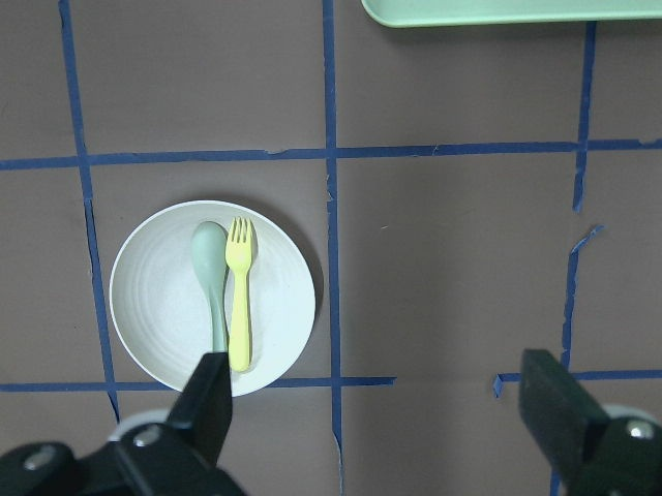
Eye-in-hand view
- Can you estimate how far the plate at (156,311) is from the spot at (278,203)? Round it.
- Approximately 7 in.
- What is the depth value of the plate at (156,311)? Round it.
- It's roughly 19 in from the lens.
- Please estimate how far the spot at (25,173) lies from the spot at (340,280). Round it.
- It's about 13 in.
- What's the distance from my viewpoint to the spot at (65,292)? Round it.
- Roughly 19 in from the viewpoint.
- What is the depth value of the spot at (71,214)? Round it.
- About 19 in from the camera.
